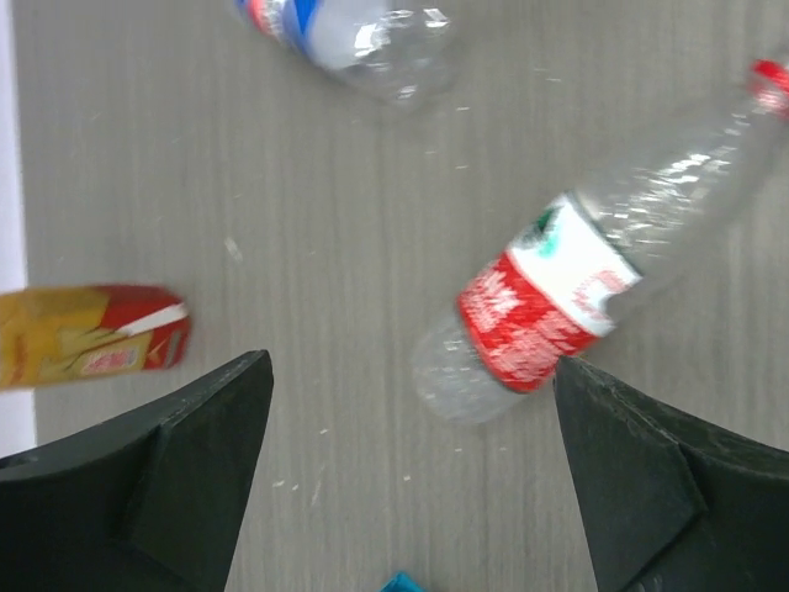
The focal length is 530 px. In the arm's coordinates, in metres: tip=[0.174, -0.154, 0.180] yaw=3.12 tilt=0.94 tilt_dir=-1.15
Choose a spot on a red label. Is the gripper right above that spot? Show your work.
Red label: at (523, 333)
Where the gripper would land: (533, 326)
Offset right in the picture: about -0.005 m
Offset up in the picture: about -0.003 m
Picture right, in the arm's axes = (cos(yaw), sin(yaw)) = (cos(3.12), sin(3.12)) = (-1.000, 0.022)
Picture up, in the arm's axes = (-sin(yaw), cos(yaw)) = (-0.022, -1.000)
Move = offset right * picture right + offset up * picture up = -0.005 * (-1.000, 0.022) + (-0.003) * (-0.022, -1.000) = (0.005, 0.003) m
New position = tip + move = (0.174, -0.154) + (0.005, 0.003) = (0.179, -0.151) m
Distance to move = sqrt(0.005^2 + 0.003^2) = 0.006 m
Lined up (within 0.02 m)? 0.006 < 0.02, so yes
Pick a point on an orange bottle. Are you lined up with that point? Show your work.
Orange bottle: at (30, 338)
Where the gripper would land: (533, 326)
Offset right in the picture: about -0.314 m
Offset up in the picture: about -0.020 m
Picture right, in the arm's axes = (cos(yaw), sin(yaw)) = (cos(3.12), sin(3.12)) = (-1.000, 0.022)
Picture up, in the arm's axes = (-sin(yaw), cos(yaw)) = (-0.022, -1.000)
Move = offset right * picture right + offset up * picture up = -0.314 * (-1.000, 0.022) + (-0.020) * (-0.022, -1.000) = (0.314, 0.013) m
New position = tip + move = (0.174, -0.154) + (0.314, 0.013) = (0.488, -0.141) m
Distance to move = sqrt(0.314^2 + 0.013^2) = 0.314 m
Lined up (within 0.02 m)? 0.314 >= 0.02, so no
